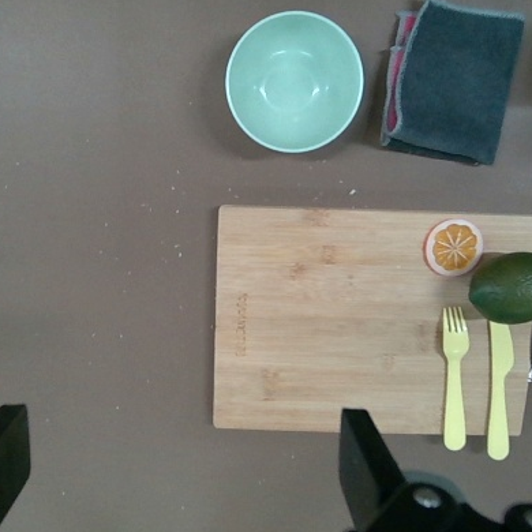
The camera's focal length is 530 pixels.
Along the camera's viewing axis, the orange slice is 51.6 cm out.
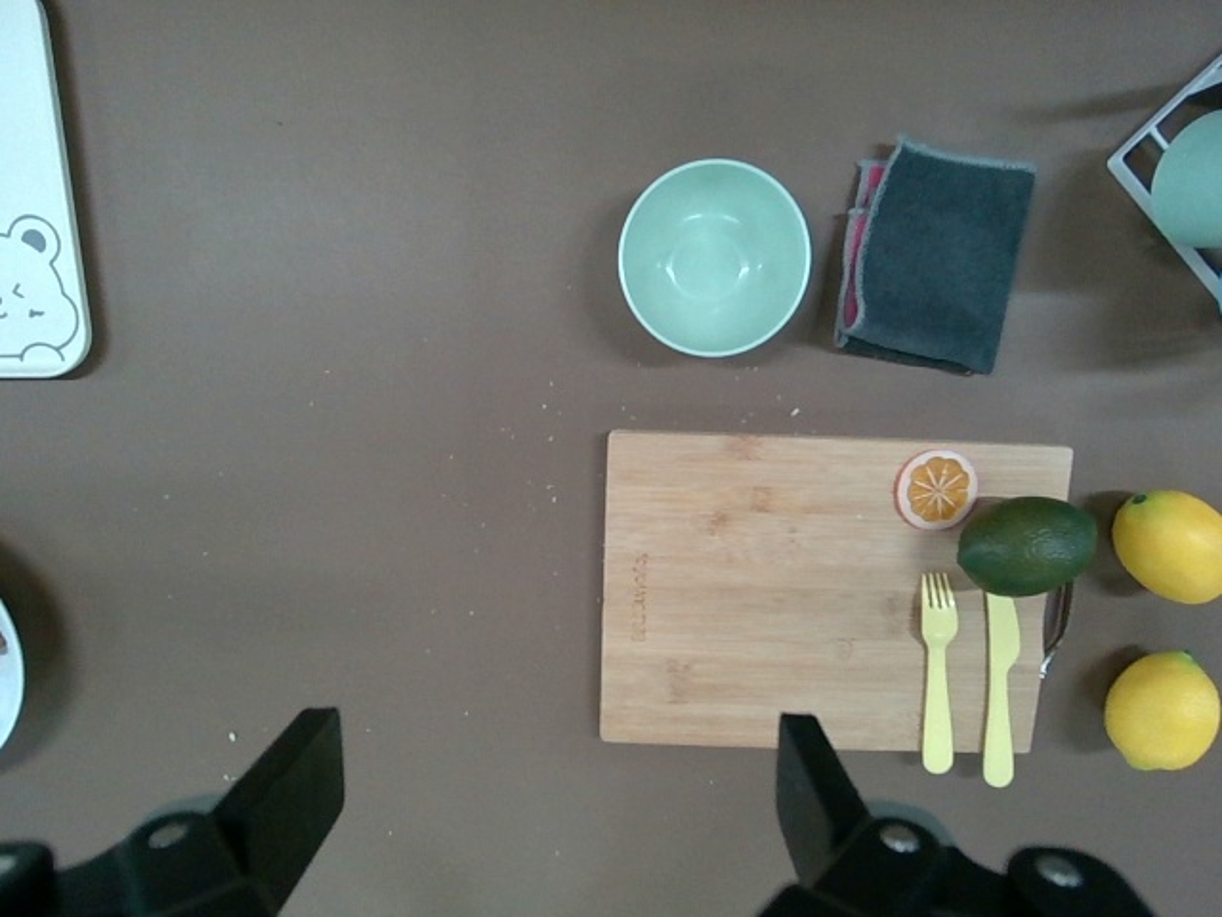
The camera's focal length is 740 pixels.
Along the camera's viewing axis, the cutting board at <760, 558> is 53.4 cm out.
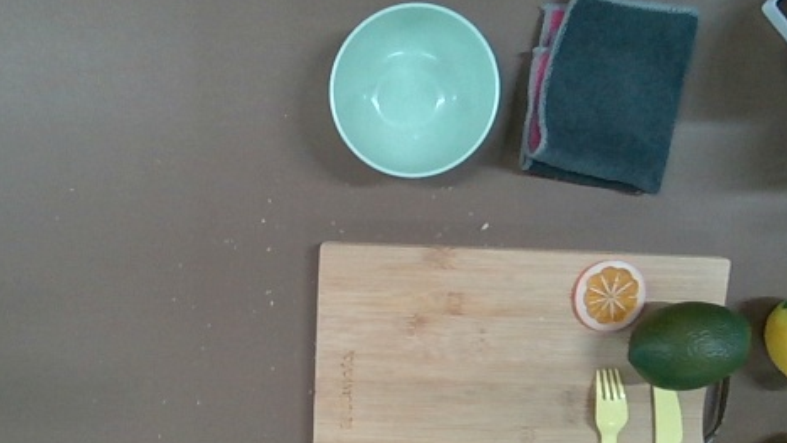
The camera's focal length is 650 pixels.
Along the camera's viewing axis, the cutting board is 53.4 cm out.
